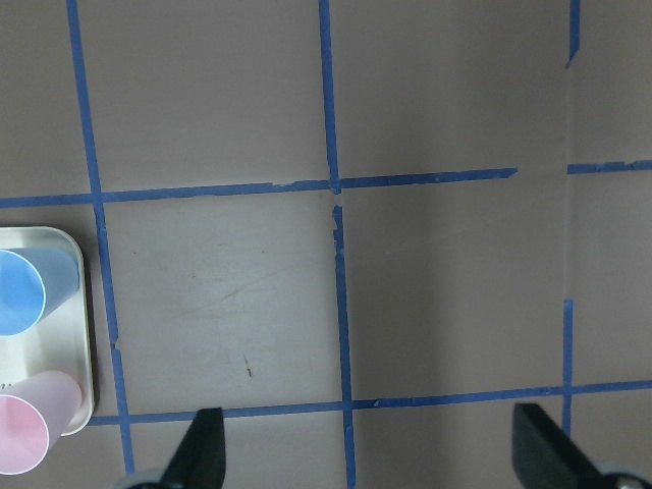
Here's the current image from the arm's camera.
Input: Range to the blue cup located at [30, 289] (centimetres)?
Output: 47.3 cm
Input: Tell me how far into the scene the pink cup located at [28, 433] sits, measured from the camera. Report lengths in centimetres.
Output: 46.7 cm
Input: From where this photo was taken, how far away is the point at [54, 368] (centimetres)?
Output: 49.8 cm
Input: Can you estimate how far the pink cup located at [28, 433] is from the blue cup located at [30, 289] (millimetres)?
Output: 143 mm
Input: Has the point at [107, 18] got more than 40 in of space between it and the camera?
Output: no
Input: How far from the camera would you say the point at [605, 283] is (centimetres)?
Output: 50.0 cm
